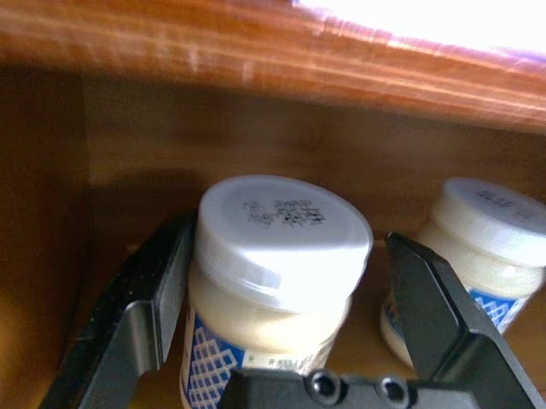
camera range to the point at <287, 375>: 0.06m
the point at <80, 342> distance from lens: 0.06m
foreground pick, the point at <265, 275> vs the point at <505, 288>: The point at <265, 275>
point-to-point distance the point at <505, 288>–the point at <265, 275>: 0.12m
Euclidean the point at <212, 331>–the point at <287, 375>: 0.05m
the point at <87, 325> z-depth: 0.06m
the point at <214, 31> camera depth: 0.06m
